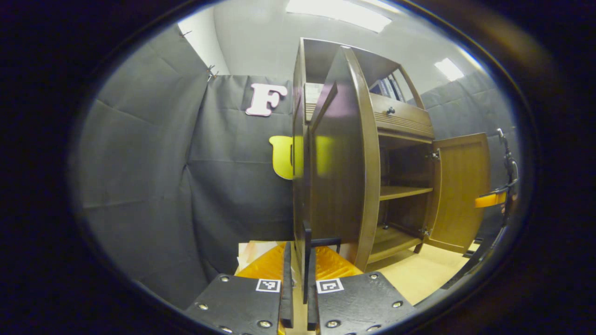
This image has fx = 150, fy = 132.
Q1. Compute the norm of the vector from the cabinet at (x=400, y=125) to point (x=243, y=86). Answer in centimetres. Answer in a sentence.
A1. Point (x=243, y=86) lies at a distance from the cabinet at (x=400, y=125) of about 105.5cm.

Q2. Between point (x=243, y=245) and the cabinet at (x=400, y=125), which is at greater depth? Answer in a sentence.
A2. Seen from the camera, of point (x=243, y=245) and the cabinet at (x=400, y=125) the further one is point (x=243, y=245).

Q3. What's the spatial distance between point (x=358, y=85) and point (x=272, y=208)? Answer in centimetres. Answer in a sentence.
A3. Point (x=272, y=208) lies at a distance from point (x=358, y=85) of about 86.8cm.

Q4. Is point (x=204, y=158) farther from the camera than point (x=243, y=86), or is it the other way around? Answer in a sentence.
A4. Seen from the camera, of point (x=204, y=158) and point (x=243, y=86) the further one is point (x=243, y=86).

Q5. point (x=424, y=157) or point (x=207, y=83) nearer to camera
Answer in a sentence.
A5. Looking at point (x=424, y=157) and point (x=207, y=83), what sits nearer the lens is point (x=424, y=157).

